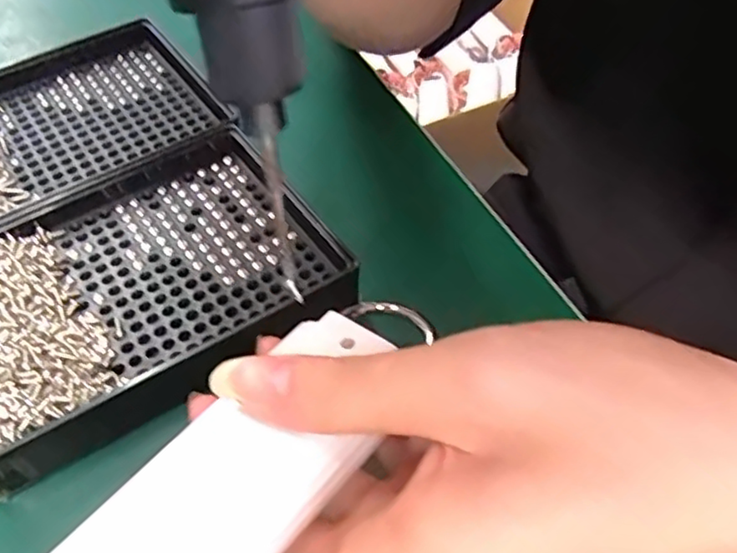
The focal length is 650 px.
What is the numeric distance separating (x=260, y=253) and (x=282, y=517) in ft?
0.344

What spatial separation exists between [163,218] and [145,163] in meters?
0.024

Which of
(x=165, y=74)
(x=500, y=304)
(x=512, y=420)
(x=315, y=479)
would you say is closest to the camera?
(x=512, y=420)

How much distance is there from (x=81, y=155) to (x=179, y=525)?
167 mm

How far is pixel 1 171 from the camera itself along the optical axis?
242mm

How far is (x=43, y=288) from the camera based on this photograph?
8.18 inches

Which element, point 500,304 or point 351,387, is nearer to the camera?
point 351,387

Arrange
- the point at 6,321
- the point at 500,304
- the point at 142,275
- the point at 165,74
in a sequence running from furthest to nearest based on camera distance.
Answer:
the point at 165,74 > the point at 500,304 > the point at 142,275 > the point at 6,321

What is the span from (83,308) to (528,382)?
0.148 m

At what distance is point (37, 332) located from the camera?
0.194m

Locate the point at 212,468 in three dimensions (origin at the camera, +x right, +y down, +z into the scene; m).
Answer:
(-0.040, 0.049, 0.158)

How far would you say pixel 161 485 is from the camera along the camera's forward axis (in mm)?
155

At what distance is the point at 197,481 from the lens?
0.156 metres

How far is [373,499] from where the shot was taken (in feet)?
0.567

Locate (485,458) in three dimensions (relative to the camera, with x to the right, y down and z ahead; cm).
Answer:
(2.3, 3.7, 13.4)

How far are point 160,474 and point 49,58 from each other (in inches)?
8.49

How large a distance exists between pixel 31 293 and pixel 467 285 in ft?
0.515

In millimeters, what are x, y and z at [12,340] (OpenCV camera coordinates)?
(-110, 20, 187)

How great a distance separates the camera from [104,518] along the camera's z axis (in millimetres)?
148

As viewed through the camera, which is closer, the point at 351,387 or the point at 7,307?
the point at 351,387

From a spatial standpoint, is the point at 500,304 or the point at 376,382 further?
the point at 500,304

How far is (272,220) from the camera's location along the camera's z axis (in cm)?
24.0

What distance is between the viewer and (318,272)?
0.747 feet
